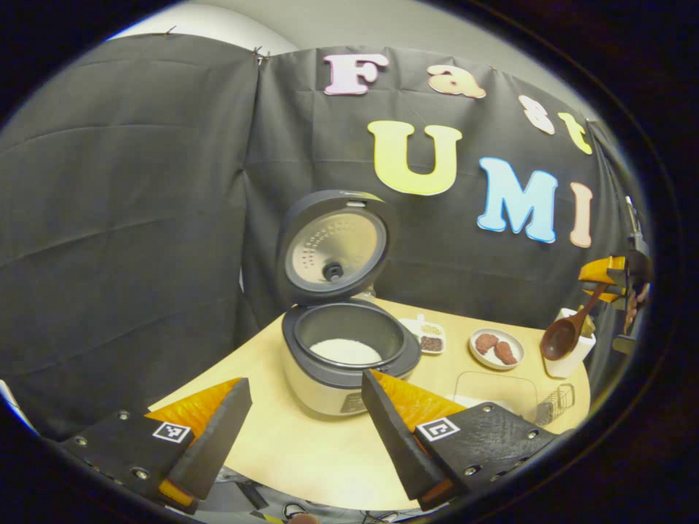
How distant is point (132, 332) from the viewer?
504 mm

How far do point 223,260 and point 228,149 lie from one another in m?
0.562

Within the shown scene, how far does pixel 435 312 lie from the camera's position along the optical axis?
0.851 metres

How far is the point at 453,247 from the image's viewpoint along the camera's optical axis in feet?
2.736

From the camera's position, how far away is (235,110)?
2.499 ft

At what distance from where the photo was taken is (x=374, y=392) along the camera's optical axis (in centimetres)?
11.6

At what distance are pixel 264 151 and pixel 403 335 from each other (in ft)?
3.247

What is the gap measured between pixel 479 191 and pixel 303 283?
0.745 metres

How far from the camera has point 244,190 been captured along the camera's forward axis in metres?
0.922

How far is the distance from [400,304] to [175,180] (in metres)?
1.014

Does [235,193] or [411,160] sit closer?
[411,160]

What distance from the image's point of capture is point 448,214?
0.805 meters

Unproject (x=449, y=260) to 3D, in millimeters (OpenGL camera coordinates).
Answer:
(395, 7, -851)

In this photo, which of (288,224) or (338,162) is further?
(338,162)

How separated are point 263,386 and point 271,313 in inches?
28.99

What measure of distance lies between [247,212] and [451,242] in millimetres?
875

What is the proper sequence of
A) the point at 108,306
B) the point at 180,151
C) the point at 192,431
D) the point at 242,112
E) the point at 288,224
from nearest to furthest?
the point at 192,431, the point at 288,224, the point at 108,306, the point at 180,151, the point at 242,112

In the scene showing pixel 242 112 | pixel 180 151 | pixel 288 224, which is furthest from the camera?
pixel 242 112

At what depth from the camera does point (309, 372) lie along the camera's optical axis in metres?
0.309

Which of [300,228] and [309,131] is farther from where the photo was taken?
[309,131]

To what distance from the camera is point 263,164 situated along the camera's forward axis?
35.96 inches

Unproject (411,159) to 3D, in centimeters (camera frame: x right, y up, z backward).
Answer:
(24.9, 43.5, -77.9)

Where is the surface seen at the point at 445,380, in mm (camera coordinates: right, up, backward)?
(259, -331, -481)
